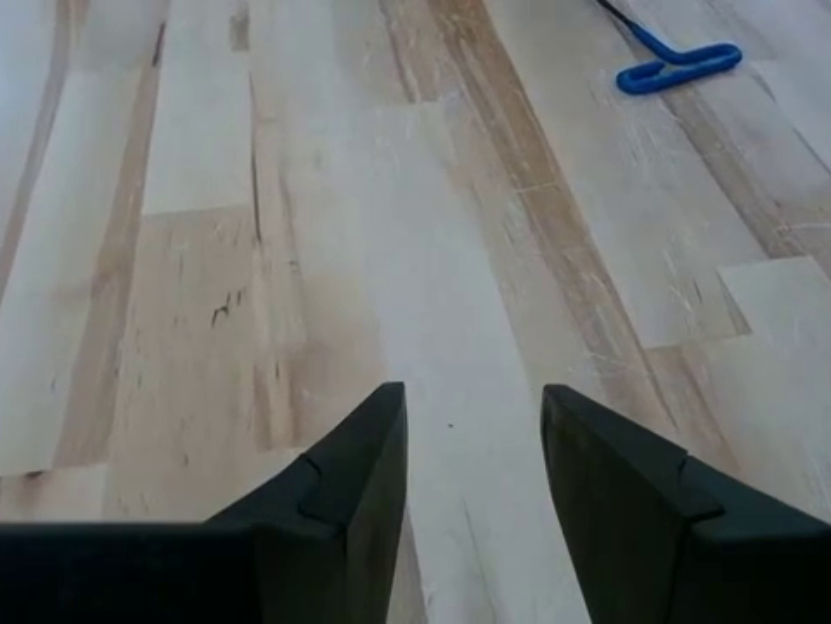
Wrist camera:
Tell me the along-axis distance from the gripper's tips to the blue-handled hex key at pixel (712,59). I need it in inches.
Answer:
9.3 inches
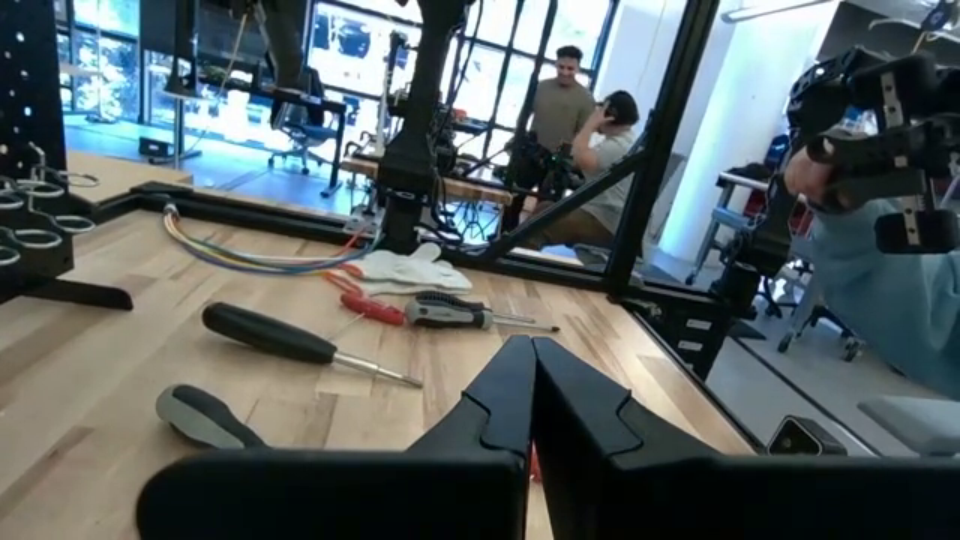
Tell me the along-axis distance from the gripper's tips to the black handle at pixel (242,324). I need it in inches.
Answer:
10.9 inches
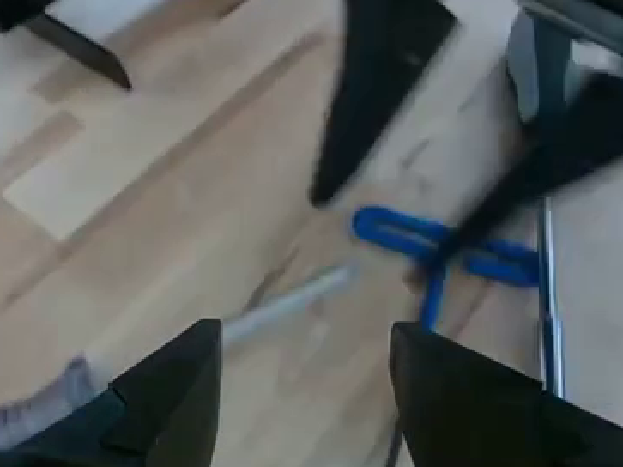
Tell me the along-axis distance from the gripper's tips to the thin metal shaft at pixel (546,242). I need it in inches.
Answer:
5.0 inches
